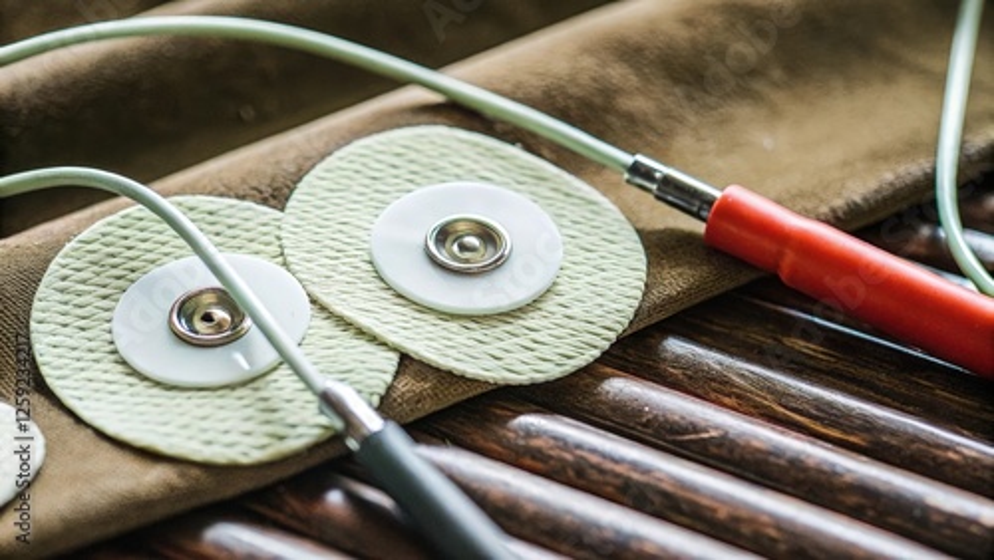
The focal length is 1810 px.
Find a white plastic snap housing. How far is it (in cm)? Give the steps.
Pixel: (205, 322)
Endpoints: (114, 336), (309, 306)
Size in the image = √((309 − 114)² + (336 − 306)²) = 197 px
Actual size ≈ 2.5 cm
Depth = focal length × actual size ÷ size in the image = 1810 × 2.5 ÷ 197 = 23.0 cm
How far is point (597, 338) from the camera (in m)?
0.233
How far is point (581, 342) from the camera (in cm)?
23.2
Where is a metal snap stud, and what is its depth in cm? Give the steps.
Pixel: (468, 245)
Endpoints: (426, 241), (509, 247)
Size in the image = √((509 − 426)² + (247 − 241)²) = 83 px
Actual size ≈ 1.1 cm
Depth = focal length × actual size ÷ size in the image = 1810 × 1.1 ÷ 83 = 24.0 cm
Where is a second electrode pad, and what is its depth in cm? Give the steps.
Pixel: (179, 408)
Endpoints: (40, 288), (374, 404)
Size in the image = √((374 − 40)² + (404 − 288)²) = 354 px
Actual size ≈ 4.4 cm
Depth = focal length × actual size ÷ size in the image = 1810 × 4.4 ÷ 354 = 22.5 cm
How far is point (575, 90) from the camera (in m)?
0.264
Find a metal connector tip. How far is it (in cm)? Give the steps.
Pixel: (672, 187)
Endpoints: (629, 165), (712, 205)
Size in the image = √((712 − 629)² + (205 − 165)²) = 92 px
Actual size ≈ 1.2 cm
Depth = focal length × actual size ÷ size in the image = 1810 × 1.2 ÷ 92 = 23.6 cm
